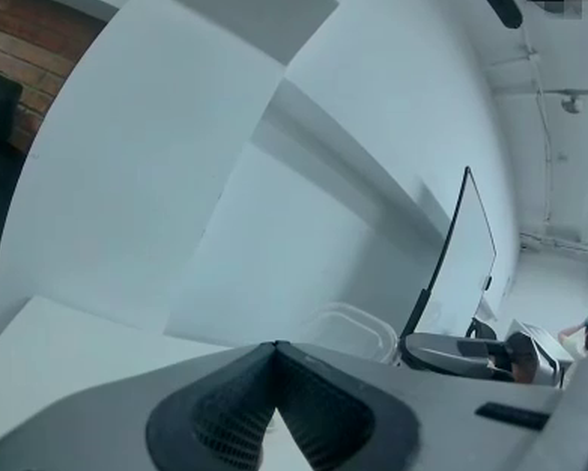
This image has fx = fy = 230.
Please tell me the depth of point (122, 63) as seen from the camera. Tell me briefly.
Approximately 0.306m.
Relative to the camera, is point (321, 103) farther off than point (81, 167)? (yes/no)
Yes.
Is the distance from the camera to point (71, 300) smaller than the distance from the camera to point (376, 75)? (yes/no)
Yes.
